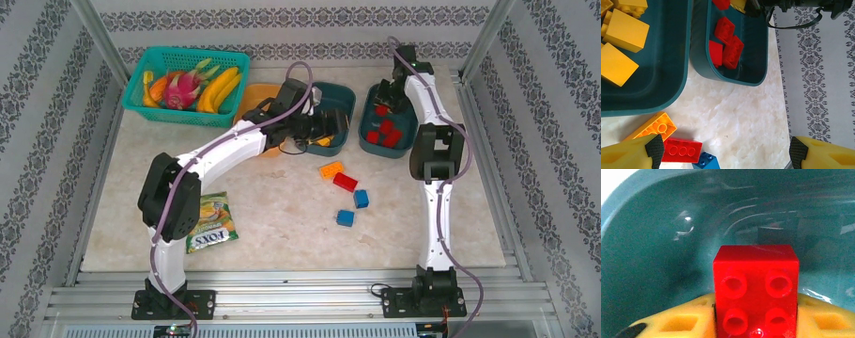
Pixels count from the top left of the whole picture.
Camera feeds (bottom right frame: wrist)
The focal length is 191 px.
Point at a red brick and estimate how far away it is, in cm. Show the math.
Position in the image: (755, 294)
Edge pixels: (715, 295), (796, 295)
Span in pixels = 796 - 715 = 81 px
Physical span ≈ 3.2 cm
Distance = focal length * physical span / span in pixels = 191 * 3.2 / 81 = 7.5 cm
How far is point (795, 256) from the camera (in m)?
0.078
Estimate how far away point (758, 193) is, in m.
0.093
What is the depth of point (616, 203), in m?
0.061
